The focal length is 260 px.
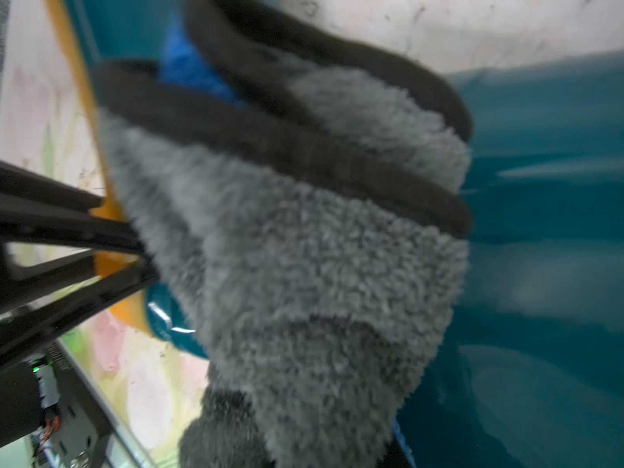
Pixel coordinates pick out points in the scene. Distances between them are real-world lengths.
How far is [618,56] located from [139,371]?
33.1cm

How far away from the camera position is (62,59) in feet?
0.922

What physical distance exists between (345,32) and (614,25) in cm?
10.6

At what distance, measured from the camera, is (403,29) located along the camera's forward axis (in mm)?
118

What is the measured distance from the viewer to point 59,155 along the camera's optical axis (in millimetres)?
289

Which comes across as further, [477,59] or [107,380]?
[107,380]

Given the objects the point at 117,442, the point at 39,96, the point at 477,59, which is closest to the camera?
the point at 477,59

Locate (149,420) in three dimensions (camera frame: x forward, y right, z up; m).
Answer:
(0.223, -0.130, -0.140)

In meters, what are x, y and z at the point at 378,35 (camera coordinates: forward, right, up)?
(0.124, 0.033, 0.090)

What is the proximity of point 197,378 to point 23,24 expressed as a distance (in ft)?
1.432

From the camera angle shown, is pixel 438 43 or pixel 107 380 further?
pixel 107 380

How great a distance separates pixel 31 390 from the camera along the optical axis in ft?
0.862

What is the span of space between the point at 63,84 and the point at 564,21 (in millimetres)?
402

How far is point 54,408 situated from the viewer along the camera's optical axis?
0.272 metres

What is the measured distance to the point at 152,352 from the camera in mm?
219

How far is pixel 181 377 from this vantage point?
0.202 m

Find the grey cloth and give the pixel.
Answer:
[302, 264]

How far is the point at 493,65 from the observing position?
4.00 inches
